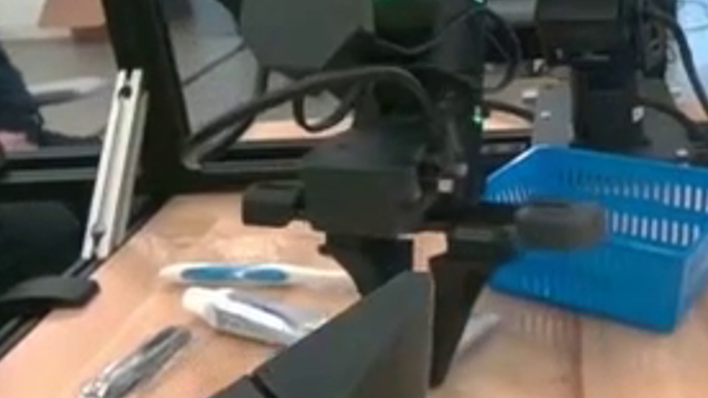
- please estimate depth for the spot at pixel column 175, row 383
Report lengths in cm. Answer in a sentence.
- In this image, the depth of the spot at pixel column 175, row 383 is roughly 47.2 cm.
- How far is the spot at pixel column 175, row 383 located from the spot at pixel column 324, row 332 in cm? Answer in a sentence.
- The real-world distance between the spot at pixel column 175, row 383 and the spot at pixel column 324, row 332 is approximately 40.2 cm.
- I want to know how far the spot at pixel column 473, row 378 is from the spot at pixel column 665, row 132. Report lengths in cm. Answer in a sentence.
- Measured point to point, the spot at pixel column 473, row 378 and the spot at pixel column 665, row 132 are 31.5 cm apart.
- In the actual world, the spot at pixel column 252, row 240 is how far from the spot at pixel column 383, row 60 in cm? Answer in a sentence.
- The 3D distance between the spot at pixel column 252, row 240 and the spot at pixel column 383, row 60 comes to 29.0 cm.
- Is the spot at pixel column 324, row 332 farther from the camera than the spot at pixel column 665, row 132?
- No
